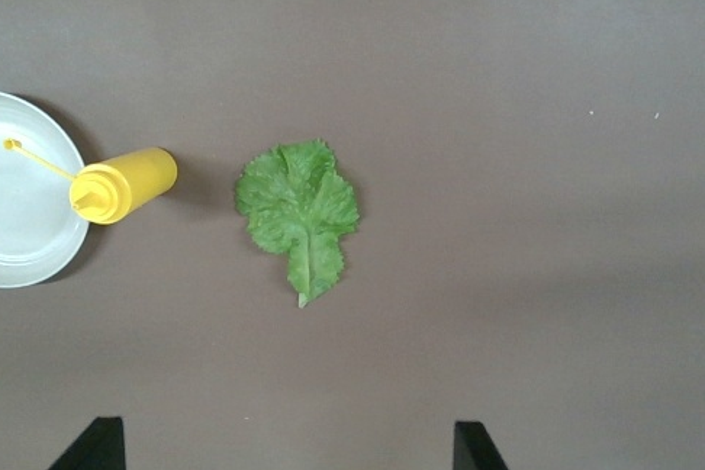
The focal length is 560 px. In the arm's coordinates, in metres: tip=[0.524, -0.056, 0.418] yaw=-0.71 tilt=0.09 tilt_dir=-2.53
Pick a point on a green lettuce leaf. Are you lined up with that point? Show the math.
Green lettuce leaf: at (293, 198)
Where the gripper would land: (325, 209)
Error right in the image: about -0.030 m
Error up in the image: about 0.011 m
Image right, in the arm's axes = (cos(yaw), sin(yaw)) = (cos(-0.71), sin(-0.71)) = (0.758, -0.652)
Image up, in the arm's axes = (-sin(yaw), cos(yaw)) = (0.652, 0.758)
Move = error right * image right + error up * image up = -0.030 * (0.758, -0.652) + 0.011 * (0.652, 0.758) = (-0.016, 0.028) m
Goal = tip + move = (0.524, -0.056) + (-0.016, 0.028) = (0.508, -0.028) m
Distance to move = sqrt((-0.016)^2 + 0.028^2) = 0.032 m
Lined up (within 0.02 m)? 0.032 >= 0.02, so no
